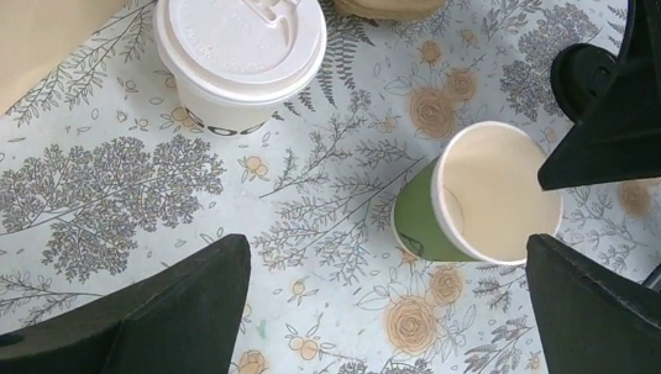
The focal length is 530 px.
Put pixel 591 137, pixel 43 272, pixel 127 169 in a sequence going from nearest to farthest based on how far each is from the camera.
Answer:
pixel 591 137
pixel 43 272
pixel 127 169

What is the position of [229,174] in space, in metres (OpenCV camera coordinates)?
(-0.069, -0.009, 0.384)

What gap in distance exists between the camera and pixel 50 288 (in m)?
0.34

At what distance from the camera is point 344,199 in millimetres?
401

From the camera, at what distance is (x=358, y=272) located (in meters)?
0.39

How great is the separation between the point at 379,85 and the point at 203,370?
1.128 feet

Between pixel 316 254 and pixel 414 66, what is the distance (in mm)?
181

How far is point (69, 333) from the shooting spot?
0.08 m

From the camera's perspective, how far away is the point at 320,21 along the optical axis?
0.963 ft

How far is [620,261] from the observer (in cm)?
45.6

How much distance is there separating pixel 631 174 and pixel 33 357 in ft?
0.95

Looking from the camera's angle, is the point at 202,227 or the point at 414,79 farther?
the point at 414,79

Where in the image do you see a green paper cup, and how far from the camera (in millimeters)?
(482, 193), 356 millimeters

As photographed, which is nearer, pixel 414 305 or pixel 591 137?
pixel 591 137

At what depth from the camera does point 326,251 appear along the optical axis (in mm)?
389

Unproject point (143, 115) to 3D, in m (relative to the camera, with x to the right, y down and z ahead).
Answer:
(-0.125, -0.049, 0.378)

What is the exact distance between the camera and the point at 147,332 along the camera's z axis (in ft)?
0.30

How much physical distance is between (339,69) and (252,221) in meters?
0.14
